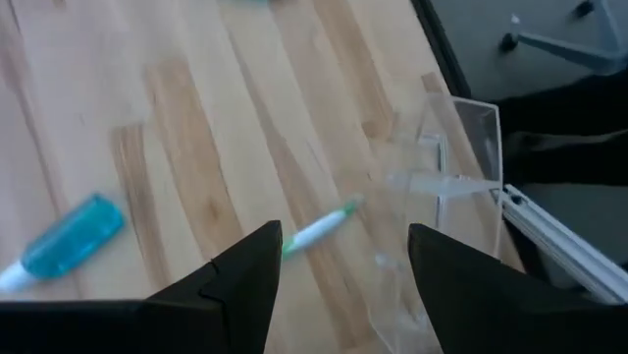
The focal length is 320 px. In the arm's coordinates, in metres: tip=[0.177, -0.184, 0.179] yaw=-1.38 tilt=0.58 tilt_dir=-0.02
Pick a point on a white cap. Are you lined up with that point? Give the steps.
White cap: pixel (18, 279)
Spot straight below the gripper: (302, 245)
Gap right in the image ≈ -0.223 m
Gap up in the image ≈ -0.026 m
Image right, in the arm's axes = (cos(yaw), sin(yaw)) = (cos(-1.38), sin(-1.38)) = (0.190, -0.982)
Image up, in the arm's axes = (-sin(yaw), cos(yaw)) = (0.982, 0.190)
Move = gap right * image right + gap up * image up = -0.223 * (0.190, -0.982) + (-0.026) * (0.982, 0.190) = (-0.068, 0.214) m
Goal = tip + move = (0.177, -0.184) + (-0.068, 0.214) = (0.109, 0.030) m
Distance to move = sqrt((-0.068)^2 + 0.214^2) = 0.225 m
Lined up (within 0.02 m)? 0.225 >= 0.02, so no
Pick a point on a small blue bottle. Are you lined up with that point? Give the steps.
Small blue bottle: pixel (79, 234)
Spot straight below the gripper: (302, 245)
Gap right in the image ≈ -0.181 m
Gap up in the image ≈ 0.008 m
Image right, in the arm's axes = (cos(yaw), sin(yaw)) = (cos(-1.38), sin(-1.38)) = (0.190, -0.982)
Image up, in the arm's axes = (-sin(yaw), cos(yaw)) = (0.982, 0.190)
Move = gap right * image right + gap up * image up = -0.181 * (0.190, -0.982) + 0.008 * (0.982, 0.190) = (-0.027, 0.179) m
Goal = tip + move = (0.177, -0.184) + (-0.027, 0.179) = (0.150, -0.005) m
Distance to move = sqrt((-0.027)^2 + 0.179^2) = 0.181 m
Lined up (within 0.02 m)? 0.181 >= 0.02, so no
